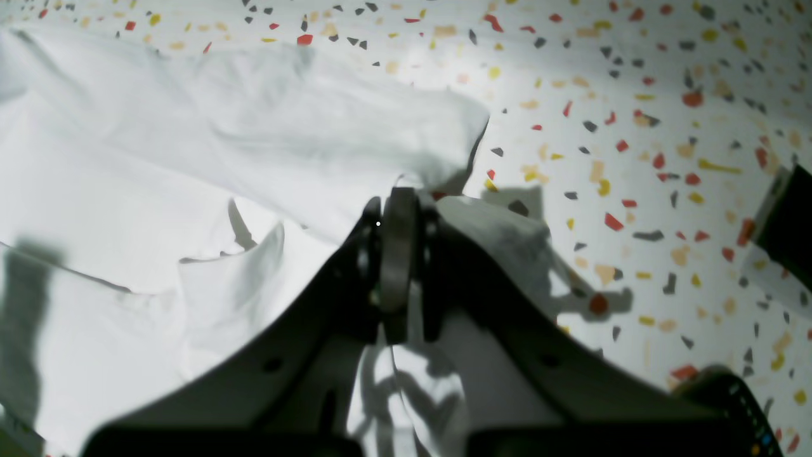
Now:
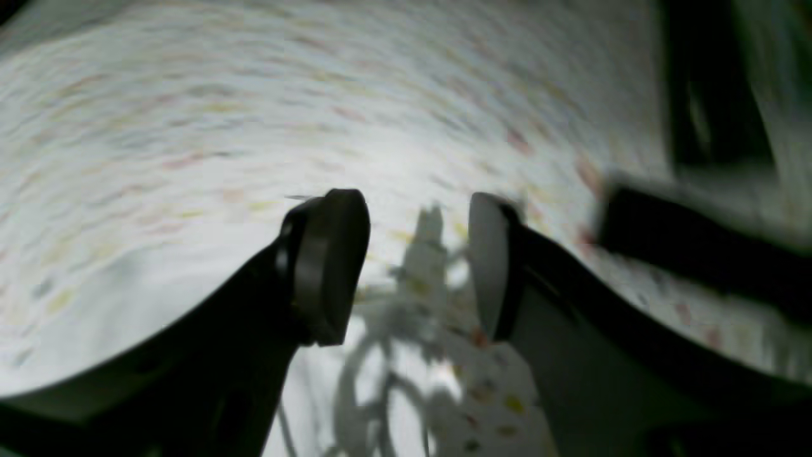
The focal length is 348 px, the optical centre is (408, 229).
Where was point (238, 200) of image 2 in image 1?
[366, 109]
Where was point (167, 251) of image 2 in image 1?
[284, 141]
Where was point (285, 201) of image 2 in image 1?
[415, 122]
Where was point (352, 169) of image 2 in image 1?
[494, 107]
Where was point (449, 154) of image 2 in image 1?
[604, 119]
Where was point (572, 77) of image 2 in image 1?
[762, 71]
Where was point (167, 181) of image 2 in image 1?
[297, 69]
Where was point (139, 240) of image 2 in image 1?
[257, 123]
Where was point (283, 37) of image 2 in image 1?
out of view
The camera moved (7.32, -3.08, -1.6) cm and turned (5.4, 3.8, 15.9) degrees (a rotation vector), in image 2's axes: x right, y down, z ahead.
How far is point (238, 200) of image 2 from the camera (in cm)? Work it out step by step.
In image 1: (366, 109)
Lens distortion: small
Without the rotation = (366, 109) rotated by (-5.4, -3.8, -15.9) degrees = (317, 162)
Disparity in x = 317 - 238 = 79 px
Pixels from centre = 317 - 408 = -91 px
Depth = (focal length * move right - pixels from centre * move ahead) / disparity = (348 * 7.32 - (-91) * (-1.6)) / 79 = (2547.36 - 145.6) / 79 = 2401.76 / 79 = 30.4 cm
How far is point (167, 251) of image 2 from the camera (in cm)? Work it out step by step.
In image 1: (284, 141)
Lens distortion: small
Without the rotation = (284, 141) rotated by (-5.4, -3.8, -15.9) degrees = (244, 214)
Disparity in x = 244 - 167 = 77 px
Pixels from centre = 244 - 408 = -164 px
Depth = (focal length * move right - pixels from centre * move ahead) / disparity = (348 * 7.32 - (-164) * (-1.6)) / 77 = (2547.36 - 262.4) / 77 = 2284.96 / 77 = 29.7 cm
